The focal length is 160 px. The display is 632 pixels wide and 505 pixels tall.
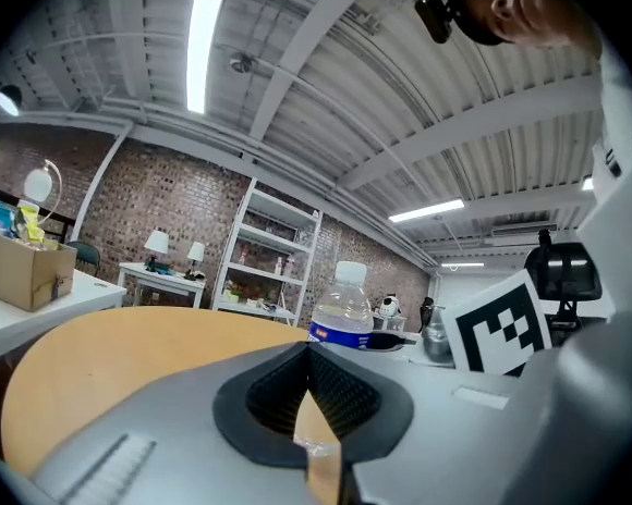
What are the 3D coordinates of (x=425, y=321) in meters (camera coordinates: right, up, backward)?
(0.104, -0.064, -0.133)

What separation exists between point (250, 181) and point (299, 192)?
2.662 ft

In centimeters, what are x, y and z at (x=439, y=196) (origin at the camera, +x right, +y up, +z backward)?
(212.7, 97.8, -242.6)

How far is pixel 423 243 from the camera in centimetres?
417.3

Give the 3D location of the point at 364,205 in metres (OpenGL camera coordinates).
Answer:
(0.834, 0.816, -2.737)

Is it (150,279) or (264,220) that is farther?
(264,220)

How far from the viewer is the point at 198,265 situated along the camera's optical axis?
1.786 metres

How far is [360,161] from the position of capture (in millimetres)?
2300

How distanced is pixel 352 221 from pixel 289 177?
1.488 metres

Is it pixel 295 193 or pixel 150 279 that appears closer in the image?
pixel 150 279

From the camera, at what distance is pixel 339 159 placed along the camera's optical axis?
2.356 metres

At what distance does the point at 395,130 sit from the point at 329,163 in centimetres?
113.2

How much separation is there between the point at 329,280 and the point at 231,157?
2.560m

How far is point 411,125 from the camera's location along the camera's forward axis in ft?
4.934

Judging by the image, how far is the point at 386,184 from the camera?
2.619 meters

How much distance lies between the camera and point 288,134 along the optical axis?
204.5cm

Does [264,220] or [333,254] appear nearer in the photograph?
[264,220]

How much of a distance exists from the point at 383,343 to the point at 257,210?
2326 millimetres

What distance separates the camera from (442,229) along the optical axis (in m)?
3.302

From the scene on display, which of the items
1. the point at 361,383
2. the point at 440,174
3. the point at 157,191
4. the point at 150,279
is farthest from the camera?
the point at 440,174

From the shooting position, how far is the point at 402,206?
306.1 centimetres

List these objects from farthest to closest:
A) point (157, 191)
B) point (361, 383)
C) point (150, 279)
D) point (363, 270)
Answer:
point (157, 191) → point (150, 279) → point (363, 270) → point (361, 383)

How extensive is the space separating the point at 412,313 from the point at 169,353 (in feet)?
18.649
